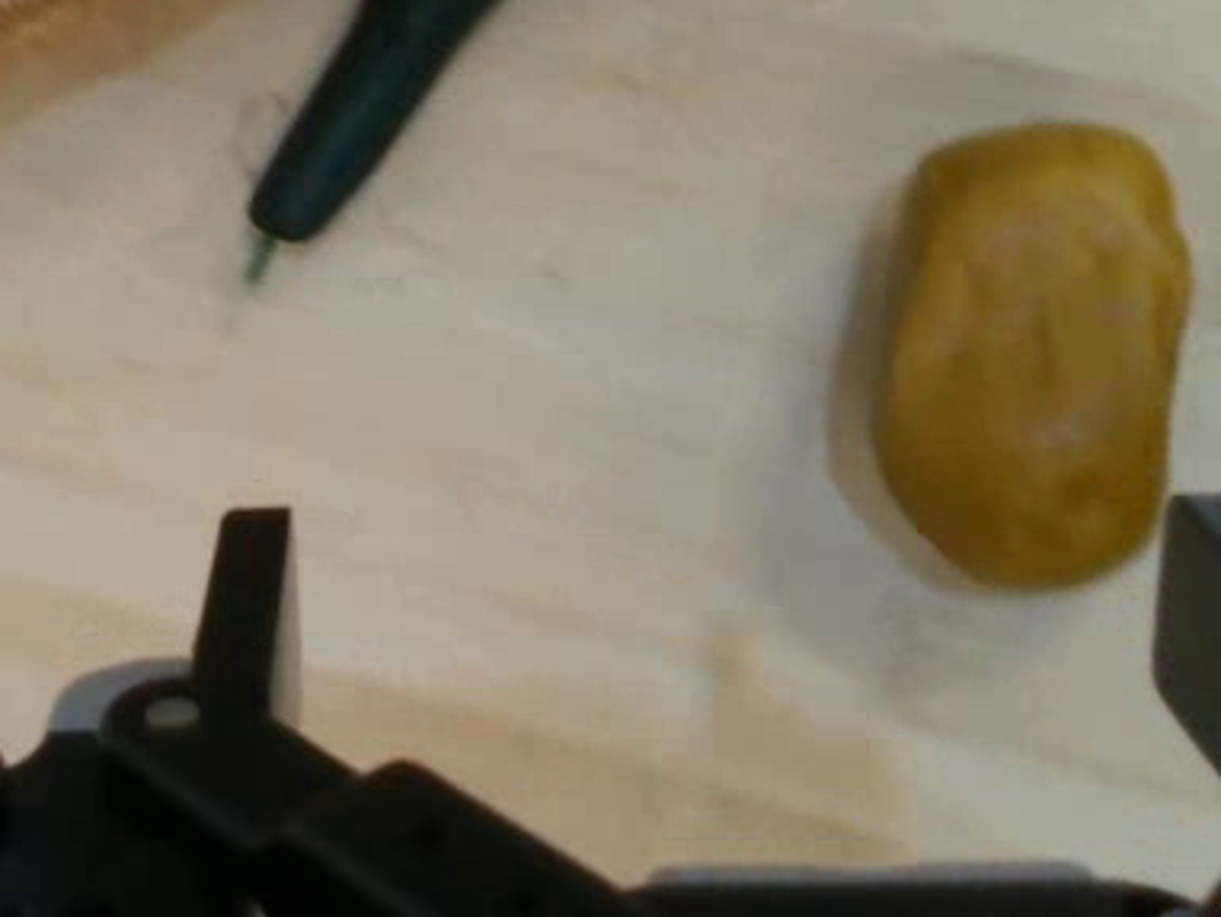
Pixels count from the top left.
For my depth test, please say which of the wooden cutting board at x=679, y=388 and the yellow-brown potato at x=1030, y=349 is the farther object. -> wooden cutting board
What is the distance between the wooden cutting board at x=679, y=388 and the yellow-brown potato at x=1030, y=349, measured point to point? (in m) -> 0.083
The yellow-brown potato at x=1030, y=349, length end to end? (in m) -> 0.091
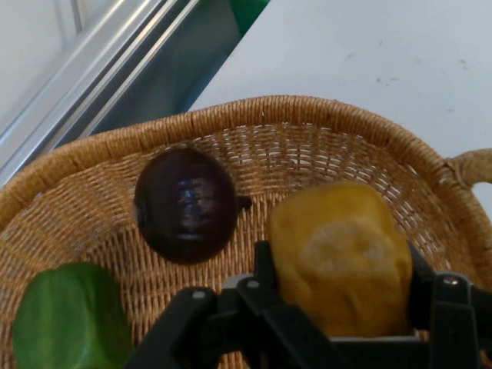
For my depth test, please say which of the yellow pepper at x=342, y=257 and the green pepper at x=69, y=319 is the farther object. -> green pepper
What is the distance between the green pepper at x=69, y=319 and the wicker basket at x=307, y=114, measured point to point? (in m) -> 0.205
